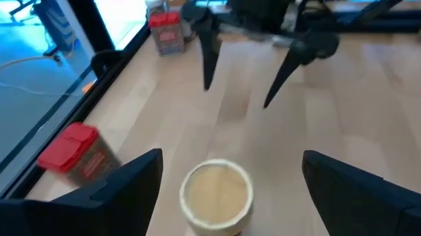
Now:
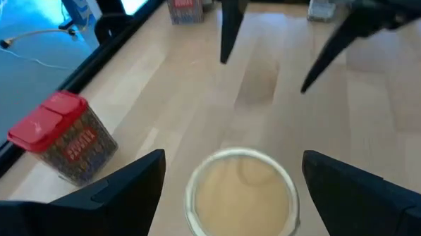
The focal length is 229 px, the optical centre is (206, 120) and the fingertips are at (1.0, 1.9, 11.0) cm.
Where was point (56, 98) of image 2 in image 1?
[74, 129]
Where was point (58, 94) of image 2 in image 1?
[75, 125]
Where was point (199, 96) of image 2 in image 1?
[187, 117]
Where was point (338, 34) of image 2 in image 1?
[283, 64]
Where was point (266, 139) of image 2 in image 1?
[245, 148]
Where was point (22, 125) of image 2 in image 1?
[49, 152]
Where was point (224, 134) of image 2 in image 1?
[210, 146]
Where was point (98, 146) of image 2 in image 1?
[107, 165]
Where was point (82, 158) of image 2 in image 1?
[95, 175]
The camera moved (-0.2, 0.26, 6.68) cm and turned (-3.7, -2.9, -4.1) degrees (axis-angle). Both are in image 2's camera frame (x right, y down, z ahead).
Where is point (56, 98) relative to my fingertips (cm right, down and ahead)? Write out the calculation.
Match in image 1: (74, 129)
Lens distortion: small
Corrected for the turn = (74, 129) rotated by (3.7, 2.9, 4.1) degrees = (89, 105)
Parallax in x = 89 - 56 = 33 px
Pixels from centre = 89 - 206 = -117 px
Depth = (focal length * move right - pixels from centre * move ahead) / parallax = (229 * (-0.2) - (-117) * 6.68) / 33 = (-45.8 - (-781.56)) / 33 = 735.76 / 33 = 22.3 cm
Right of the camera ≈ -14.8 cm
Down from the camera ≈ -2.2 cm
From the fingertips = (right, down, depth) - fingertips = (-14.8, -2.2, 22.3) - (1.0, 1.9, 11.0) = (-15.8, -4.1, 11.3) cm
Between the fingers? no
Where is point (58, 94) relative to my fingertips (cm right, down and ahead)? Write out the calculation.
Match in image 1: (75, 125)
Lens distortion: small
Corrected for the turn = (75, 125) rotated by (3.7, 2.9, 4.1) degrees = (90, 102)
Parallax in x = 90 - 58 = 32 px
Pixels from centre = 90 - 206 = -116 px
Depth = (focal length * move right - pixels from centre * move ahead) / parallax = (229 * (-0.2) - (-116) * 6.68) / 32 = (-45.8 - (-774.88)) / 32 = 729.08 / 32 = 22.8 cm
Right of the camera ≈ -14.9 cm
Down from the camera ≈ -2.7 cm
From the fingertips = (right, down, depth) - fingertips = (-14.9, -2.7, 22.8) - (1.0, 1.9, 11.0) = (-15.9, -4.6, 11.8) cm
Between the fingers? no
